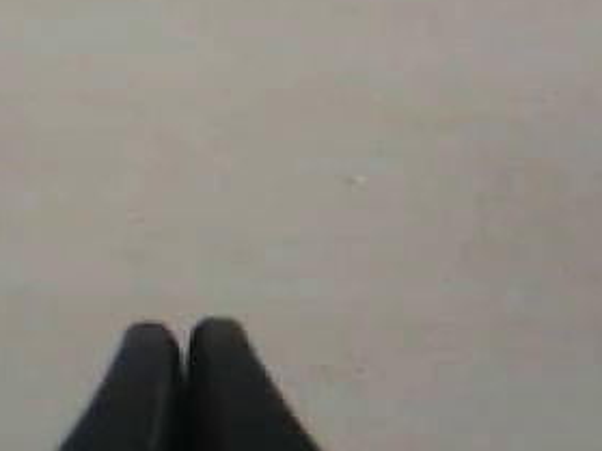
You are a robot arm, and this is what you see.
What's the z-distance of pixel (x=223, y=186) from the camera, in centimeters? 41.9 centimeters
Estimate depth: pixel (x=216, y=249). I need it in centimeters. 39.2 centimeters
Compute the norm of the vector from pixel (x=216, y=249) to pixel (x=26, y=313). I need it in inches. 2.9 inches
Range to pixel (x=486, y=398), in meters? 0.349 meters
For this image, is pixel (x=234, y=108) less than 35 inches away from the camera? yes
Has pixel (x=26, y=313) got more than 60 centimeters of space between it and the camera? no
